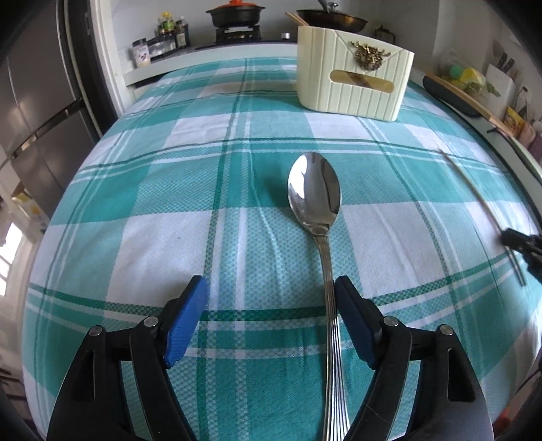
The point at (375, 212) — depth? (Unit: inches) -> 6.0
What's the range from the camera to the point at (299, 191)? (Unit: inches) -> 5.8
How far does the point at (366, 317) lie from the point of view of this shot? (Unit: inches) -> 3.0
